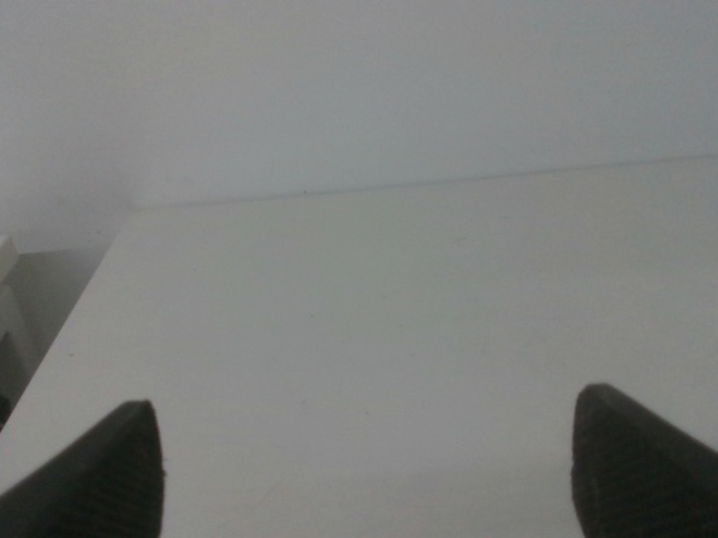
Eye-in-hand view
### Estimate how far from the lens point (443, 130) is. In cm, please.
60.7

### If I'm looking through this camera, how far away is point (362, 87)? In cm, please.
58.6

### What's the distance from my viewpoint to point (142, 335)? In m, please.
0.449

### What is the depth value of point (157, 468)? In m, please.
0.117

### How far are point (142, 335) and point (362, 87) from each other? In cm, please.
28.5

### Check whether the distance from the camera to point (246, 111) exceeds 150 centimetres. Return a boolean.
False

